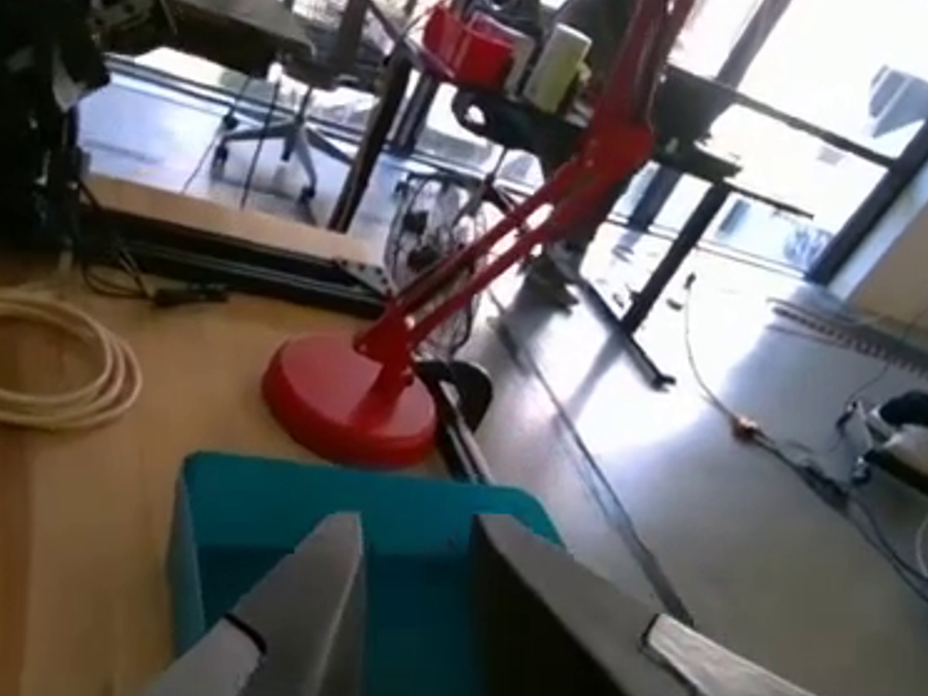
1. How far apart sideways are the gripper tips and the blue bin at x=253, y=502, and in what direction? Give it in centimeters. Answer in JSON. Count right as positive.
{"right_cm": -7.1}
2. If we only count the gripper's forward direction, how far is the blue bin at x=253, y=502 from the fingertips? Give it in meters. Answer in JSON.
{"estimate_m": 0.355}
